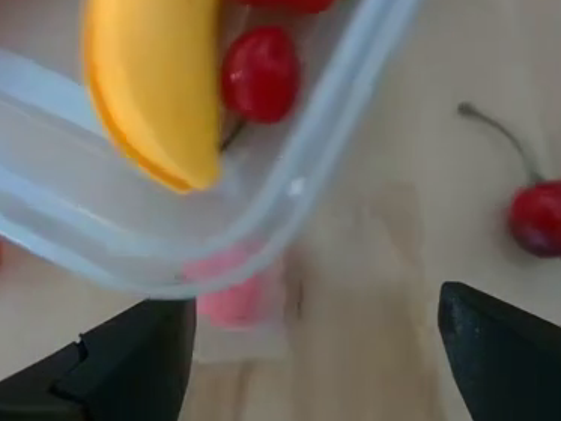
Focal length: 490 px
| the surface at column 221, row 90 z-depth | 5.2 inches |
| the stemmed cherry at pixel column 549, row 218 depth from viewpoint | 5.3 inches |
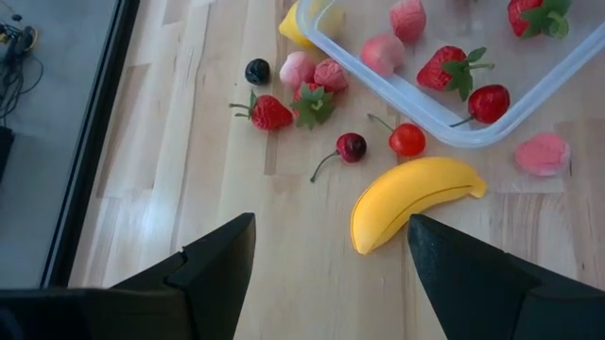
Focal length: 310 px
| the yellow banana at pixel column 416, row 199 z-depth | 7.7 inches |
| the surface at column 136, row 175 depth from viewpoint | 13.2 inches |
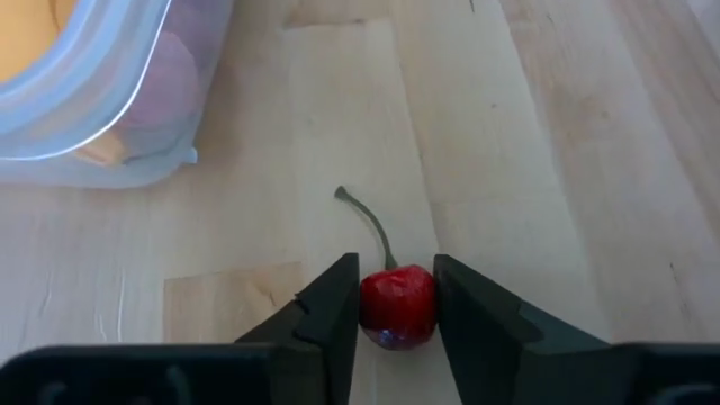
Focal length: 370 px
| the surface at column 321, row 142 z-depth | 5.1 inches |
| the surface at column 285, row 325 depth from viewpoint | 2.5 inches |
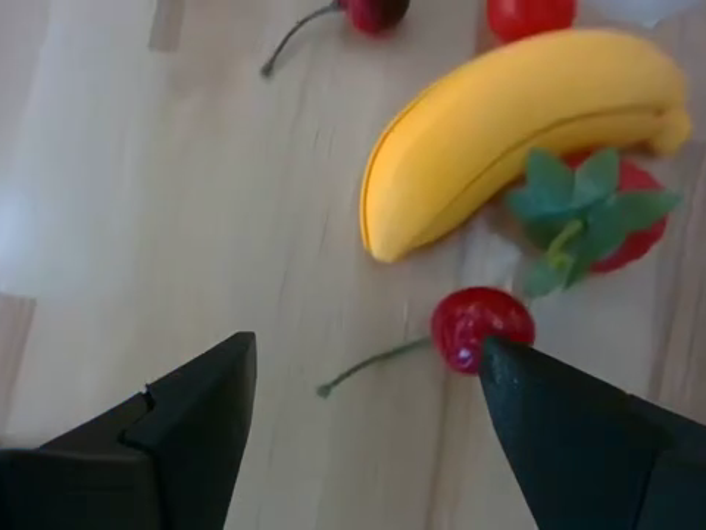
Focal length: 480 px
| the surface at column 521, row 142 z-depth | 4.9 inches |
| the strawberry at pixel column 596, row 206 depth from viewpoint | 4.7 inches |
